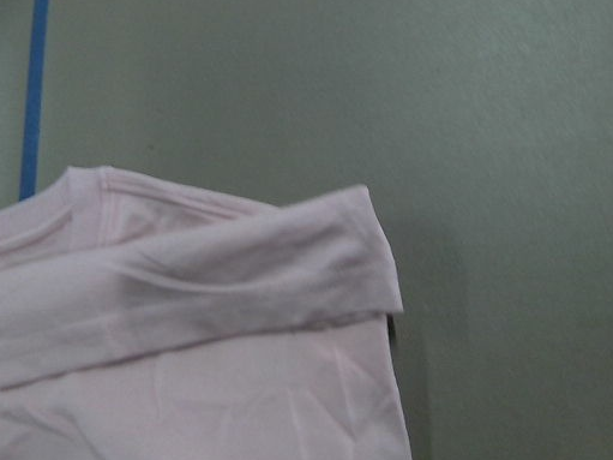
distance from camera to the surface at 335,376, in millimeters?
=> about 236 millimeters
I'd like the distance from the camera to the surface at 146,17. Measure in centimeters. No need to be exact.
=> about 31 centimeters
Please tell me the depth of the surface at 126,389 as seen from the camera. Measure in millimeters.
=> about 265 millimeters
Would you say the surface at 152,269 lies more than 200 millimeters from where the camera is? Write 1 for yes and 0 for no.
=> 1
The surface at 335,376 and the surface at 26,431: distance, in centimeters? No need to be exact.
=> about 16 centimeters
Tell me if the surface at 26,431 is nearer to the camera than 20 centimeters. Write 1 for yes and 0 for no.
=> 0
